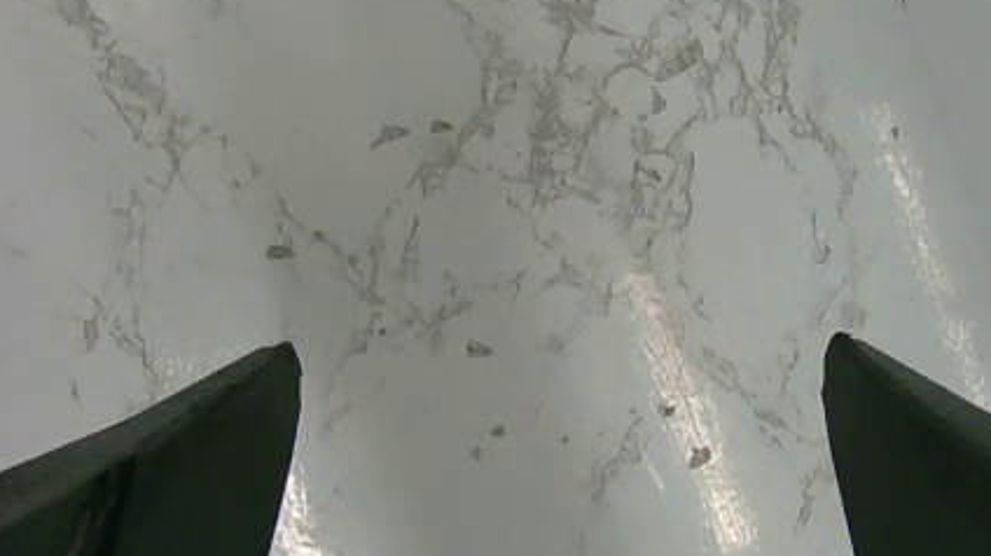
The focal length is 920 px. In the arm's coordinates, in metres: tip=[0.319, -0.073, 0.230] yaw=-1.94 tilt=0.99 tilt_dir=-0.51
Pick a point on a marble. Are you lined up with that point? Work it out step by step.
Marble: at (520, 59)
Going straight down, the gripper lands at: (449, 348)
Gap right in the picture ≈ 0.028 m
Gap up in the picture ≈ 0.117 m
Picture right, in the arm's axes = (cos(yaw), sin(yaw)) = (cos(-1.94), sin(-1.94)) = (-0.361, -0.933)
Picture up, in the arm's axes = (-sin(yaw), cos(yaw)) = (0.933, -0.361)
Move = gap right × picture right + gap up × picture up = 0.028 × (-0.361, -0.933) + 0.117 × (0.933, -0.361) = (0.099, -0.068) m
Target = tip + move = (0.319, -0.073) + (0.099, -0.068) = (0.418, -0.141) m
Length of the move = √(0.099² + (-0.068)²) = 0.120 m
Lined up (within 0.02 m)? 0.120 ≥ 0.02, so no
